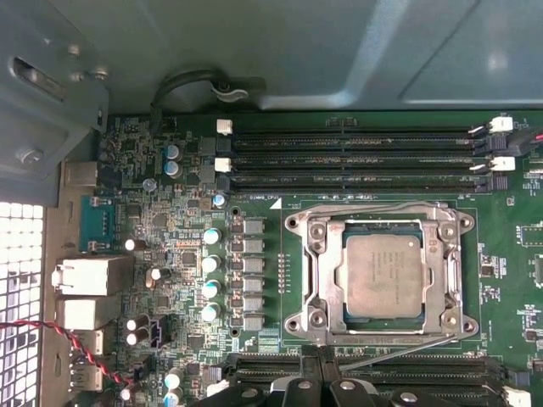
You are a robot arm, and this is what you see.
distance camera pixel 355,53
In cm, please. Approximately 13.7 cm
depth of the thin metal lever rod near 401,353
In cm, please. Approximately 17.7 cm
Compute the norm of the vector from the thin metal lever rod near 401,353 to the silvery cpu cover near 317,271. In cm, please. Approximately 6.2 cm
Pixel 520,24 vs pixel 293,332, which is nearer the lens? Pixel 520,24
Which is nearer to the camera, would you say: the silvery cpu cover near 317,271 or pixel 20,31? Pixel 20,31
What is the direct line distance between pixel 9,188 and pixel 293,332? In cm, please. Approximately 14.7 cm
For this image, determine the depth of pixel 490,90. In cm, please. Approximately 16.6 cm
